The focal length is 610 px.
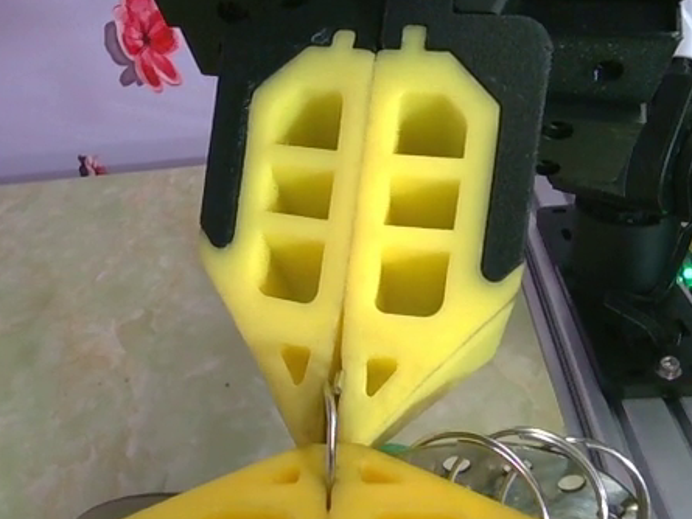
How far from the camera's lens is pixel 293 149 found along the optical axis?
9.6 centimetres

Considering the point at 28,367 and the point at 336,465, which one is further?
the point at 28,367

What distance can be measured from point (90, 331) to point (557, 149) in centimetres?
39.9

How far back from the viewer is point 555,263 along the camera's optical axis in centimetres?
43.8

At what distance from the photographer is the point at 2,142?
739mm

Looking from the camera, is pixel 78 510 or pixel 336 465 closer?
pixel 336 465

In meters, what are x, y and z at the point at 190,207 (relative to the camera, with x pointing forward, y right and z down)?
(0.600, -0.154, -0.052)

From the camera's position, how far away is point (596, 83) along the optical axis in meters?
0.129

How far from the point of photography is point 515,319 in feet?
1.348

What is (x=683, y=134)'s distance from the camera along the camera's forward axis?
314mm

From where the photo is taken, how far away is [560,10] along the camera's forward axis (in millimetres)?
122

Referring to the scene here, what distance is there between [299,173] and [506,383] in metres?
0.299

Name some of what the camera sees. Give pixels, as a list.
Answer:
- keyring (332, 423)

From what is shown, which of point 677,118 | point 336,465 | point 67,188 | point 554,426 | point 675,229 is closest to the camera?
point 336,465

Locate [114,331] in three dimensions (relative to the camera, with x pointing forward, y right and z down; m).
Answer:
(0.449, -0.172, 0.054)

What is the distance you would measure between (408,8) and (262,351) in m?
0.058

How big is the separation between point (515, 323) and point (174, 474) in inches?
9.07

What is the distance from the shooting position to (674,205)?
1.111ft
